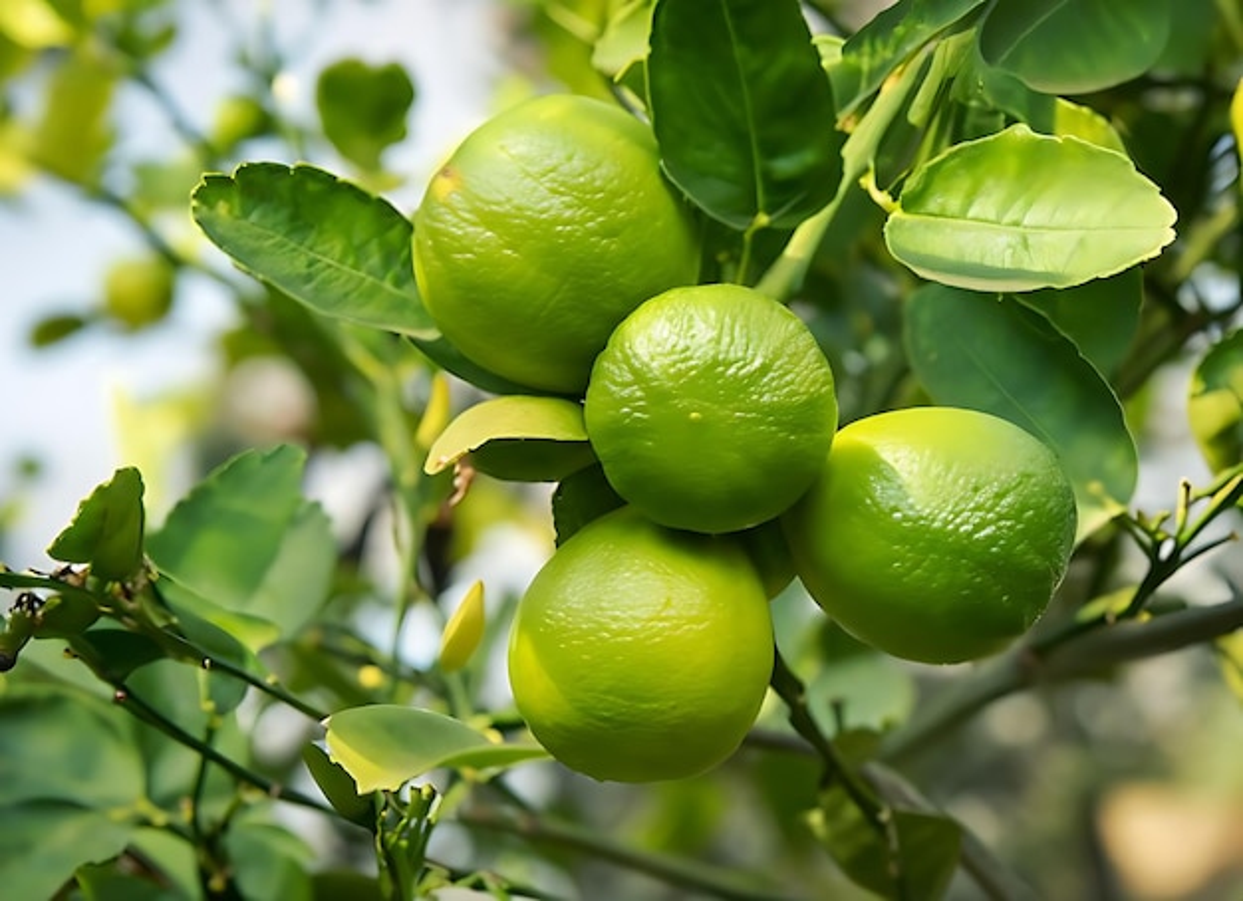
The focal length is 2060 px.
The lime at (549, 239) has a width of 5.4 cm.
The estimated length of the cluster of limes is 12.9 cm.
The vector from the green leaf at (326, 251) to the lime at (549, 239) has a length of 6.1 cm.
The camera is separated from the green leaf at (326, 251) by 42.3 cm.
